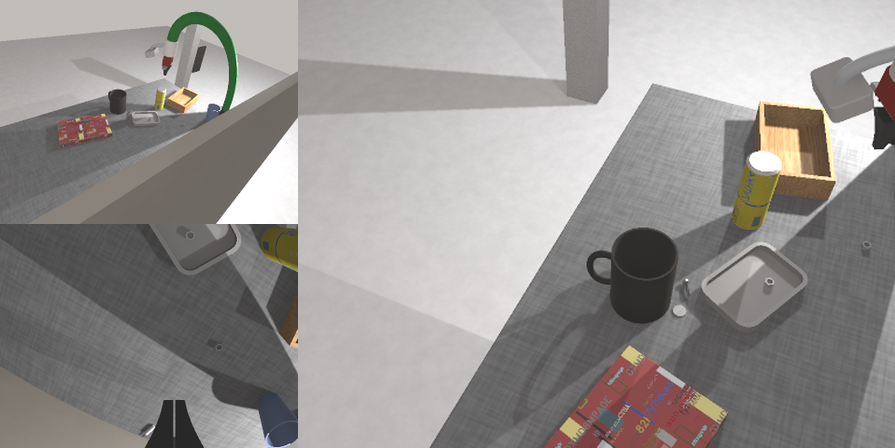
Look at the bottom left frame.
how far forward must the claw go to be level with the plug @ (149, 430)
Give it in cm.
Approx. 28.1cm.
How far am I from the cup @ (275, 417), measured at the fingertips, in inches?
It measures 14.7in.
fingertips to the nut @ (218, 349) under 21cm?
no
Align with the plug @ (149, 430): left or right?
Confirmed: left.
